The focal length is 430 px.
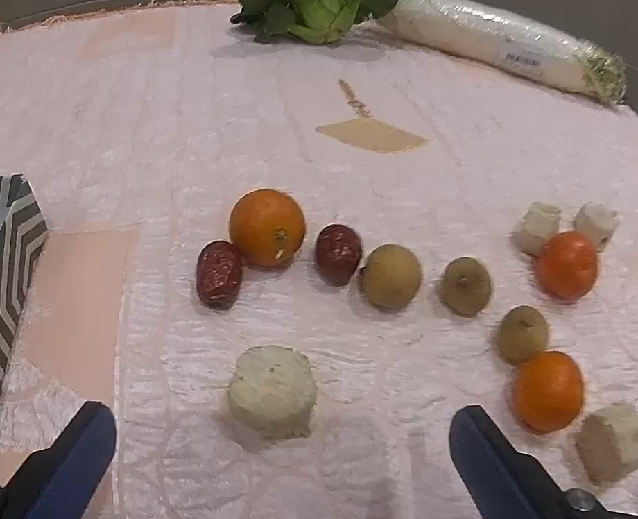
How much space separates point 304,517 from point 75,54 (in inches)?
17.36

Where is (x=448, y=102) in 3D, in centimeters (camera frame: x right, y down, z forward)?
(11.1, -13.4, 33.5)

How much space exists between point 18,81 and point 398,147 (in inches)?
13.82

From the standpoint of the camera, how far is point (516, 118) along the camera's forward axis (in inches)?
13.39

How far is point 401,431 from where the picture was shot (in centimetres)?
14.8

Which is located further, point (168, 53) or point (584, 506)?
point (168, 53)

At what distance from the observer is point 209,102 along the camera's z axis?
28.5 centimetres

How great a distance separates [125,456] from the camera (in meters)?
0.126

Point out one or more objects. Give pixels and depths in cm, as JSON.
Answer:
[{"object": "pale round chunk", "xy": [274, 403], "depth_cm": 13.2}, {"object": "plastic-wrapped white radish", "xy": [503, 39], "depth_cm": 37.8}]

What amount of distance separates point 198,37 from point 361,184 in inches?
10.46

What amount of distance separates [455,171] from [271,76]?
0.165 metres

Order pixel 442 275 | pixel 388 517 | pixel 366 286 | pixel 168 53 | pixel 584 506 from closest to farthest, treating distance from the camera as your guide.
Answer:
pixel 584 506, pixel 388 517, pixel 366 286, pixel 442 275, pixel 168 53

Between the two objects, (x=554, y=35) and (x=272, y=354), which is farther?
(x=554, y=35)

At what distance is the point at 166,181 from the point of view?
22.2cm

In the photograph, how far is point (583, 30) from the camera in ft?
2.232

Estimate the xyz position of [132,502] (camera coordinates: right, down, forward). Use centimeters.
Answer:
(-6.2, 8.1, 11.6)

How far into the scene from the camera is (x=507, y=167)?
0.280 metres

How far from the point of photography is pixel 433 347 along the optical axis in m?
0.174
